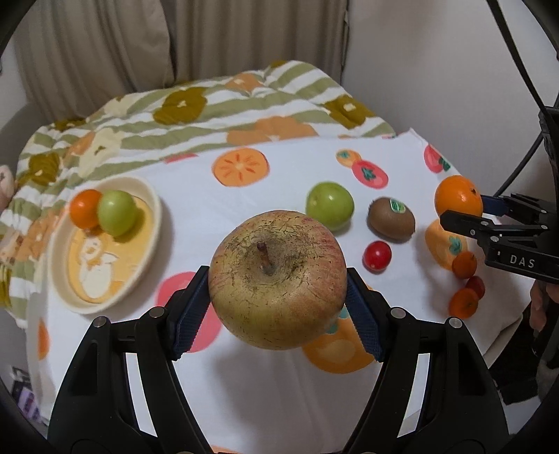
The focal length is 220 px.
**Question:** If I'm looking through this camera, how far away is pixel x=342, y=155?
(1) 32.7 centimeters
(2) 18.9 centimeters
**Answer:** (1)

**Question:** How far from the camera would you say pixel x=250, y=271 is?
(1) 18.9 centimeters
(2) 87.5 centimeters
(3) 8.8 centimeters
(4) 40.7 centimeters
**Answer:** (3)

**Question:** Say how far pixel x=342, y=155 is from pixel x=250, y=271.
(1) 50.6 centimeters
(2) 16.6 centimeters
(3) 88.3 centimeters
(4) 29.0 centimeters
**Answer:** (4)

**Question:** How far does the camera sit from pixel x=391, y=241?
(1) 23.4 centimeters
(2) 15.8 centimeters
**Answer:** (1)

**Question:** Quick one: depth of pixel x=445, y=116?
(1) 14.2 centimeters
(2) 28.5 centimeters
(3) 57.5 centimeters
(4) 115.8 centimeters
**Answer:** (3)

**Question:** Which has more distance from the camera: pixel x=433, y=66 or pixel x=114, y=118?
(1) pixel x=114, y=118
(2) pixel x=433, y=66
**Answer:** (1)

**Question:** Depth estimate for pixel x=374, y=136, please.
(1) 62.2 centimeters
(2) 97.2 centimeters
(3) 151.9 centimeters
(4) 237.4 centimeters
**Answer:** (1)

